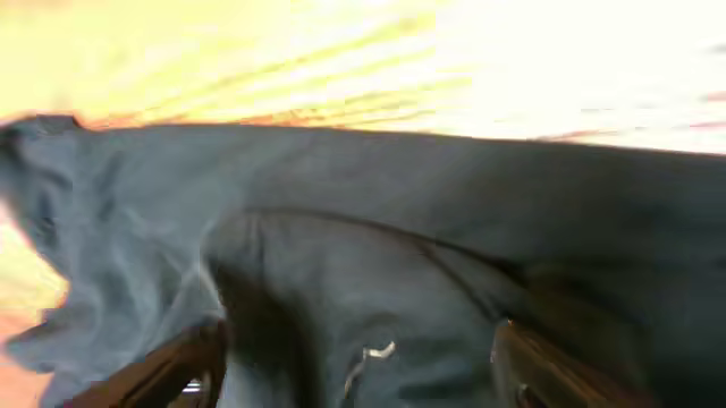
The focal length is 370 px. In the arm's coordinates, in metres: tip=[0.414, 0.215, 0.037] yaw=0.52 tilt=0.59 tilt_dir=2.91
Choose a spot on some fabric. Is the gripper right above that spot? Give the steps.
Fabric: at (361, 241)
Where the gripper would land: (410, 295)
Error right in the image ≈ -0.020 m
Error up in the image ≈ 0.018 m
Image right, in the arm's axes = (cos(yaw), sin(yaw)) = (cos(0.52), sin(0.52)) = (0.868, 0.497)
Image up, in the arm's axes = (-sin(yaw), cos(yaw)) = (-0.497, 0.868)
Move = error right * image right + error up * image up = -0.020 * (0.868, 0.497) + 0.018 * (-0.497, 0.868) = (-0.026, 0.006) m
New position = tip + move = (0.414, 0.215) + (-0.026, 0.006) = (0.388, 0.221) m
Length of the move = sqrt((-0.026)^2 + 0.006^2) = 0.027 m
Lined up (within 0.02 m)? 0.027 >= 0.02, so no
